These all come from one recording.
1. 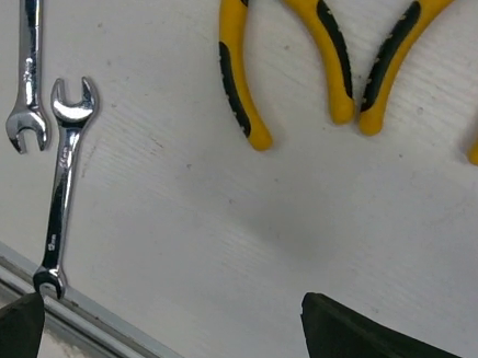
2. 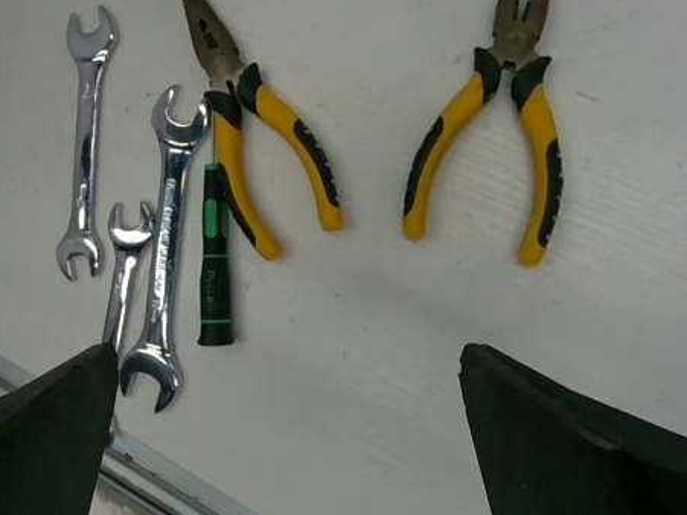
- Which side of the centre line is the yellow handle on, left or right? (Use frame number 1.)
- right
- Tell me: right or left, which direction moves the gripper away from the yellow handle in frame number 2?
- left
